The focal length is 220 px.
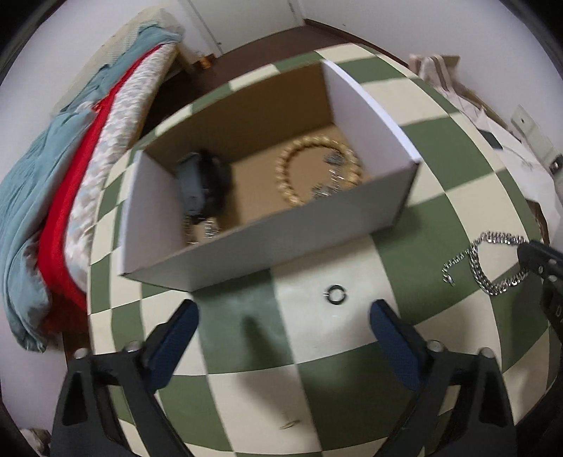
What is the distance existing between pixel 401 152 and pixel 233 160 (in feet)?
0.529

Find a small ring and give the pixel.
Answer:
(335,291)

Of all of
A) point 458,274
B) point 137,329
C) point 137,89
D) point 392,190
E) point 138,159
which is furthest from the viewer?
point 137,89

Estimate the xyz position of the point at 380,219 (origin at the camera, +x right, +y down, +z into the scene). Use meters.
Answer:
(0.061, -0.012, 0.126)

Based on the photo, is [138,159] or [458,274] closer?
[458,274]

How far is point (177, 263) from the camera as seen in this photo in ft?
0.367

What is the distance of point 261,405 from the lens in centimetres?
12.5

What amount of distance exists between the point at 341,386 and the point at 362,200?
0.119 m

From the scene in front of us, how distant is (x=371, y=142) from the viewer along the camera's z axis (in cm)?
12.0

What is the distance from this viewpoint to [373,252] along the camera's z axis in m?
0.141

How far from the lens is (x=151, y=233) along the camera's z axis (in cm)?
14.7

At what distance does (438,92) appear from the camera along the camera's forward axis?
0.166 meters

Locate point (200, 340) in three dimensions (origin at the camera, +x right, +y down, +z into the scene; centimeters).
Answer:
(-6.9, 8.5, 15.6)

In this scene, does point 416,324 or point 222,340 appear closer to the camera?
point 416,324

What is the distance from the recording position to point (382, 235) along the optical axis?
142 mm

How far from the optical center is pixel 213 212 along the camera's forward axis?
0.156 m

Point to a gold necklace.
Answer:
[284, 176]

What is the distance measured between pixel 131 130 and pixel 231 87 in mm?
448

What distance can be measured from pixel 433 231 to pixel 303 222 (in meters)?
0.104
